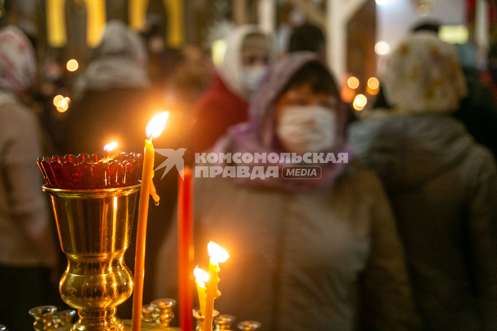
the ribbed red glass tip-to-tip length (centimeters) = 8.5
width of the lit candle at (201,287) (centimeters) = 0.8
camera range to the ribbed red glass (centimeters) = 62.7
